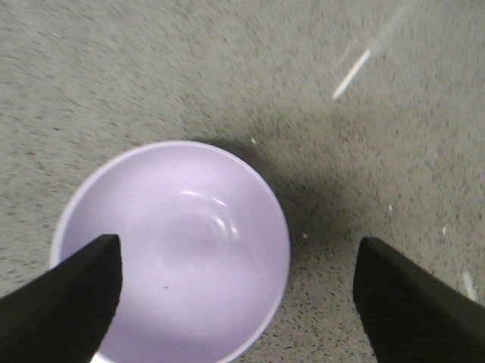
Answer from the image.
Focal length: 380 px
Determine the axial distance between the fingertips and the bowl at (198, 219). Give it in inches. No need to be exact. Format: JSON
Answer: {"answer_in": 5}
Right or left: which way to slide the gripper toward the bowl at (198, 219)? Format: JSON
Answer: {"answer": "left"}
